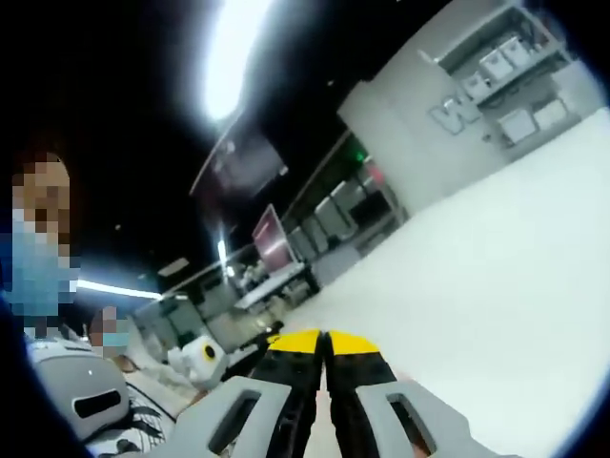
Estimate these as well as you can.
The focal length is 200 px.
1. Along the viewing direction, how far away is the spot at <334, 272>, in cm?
279.6 cm.
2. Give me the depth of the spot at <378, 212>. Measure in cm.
331.9 cm from the camera.
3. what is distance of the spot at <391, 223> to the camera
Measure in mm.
I'd estimate 2841 mm.
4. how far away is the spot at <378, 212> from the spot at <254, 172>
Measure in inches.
The distance is about 114.4 in.
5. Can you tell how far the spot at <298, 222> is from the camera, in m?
Roughly 5.215 m from the viewpoint.
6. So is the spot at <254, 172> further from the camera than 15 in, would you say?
yes
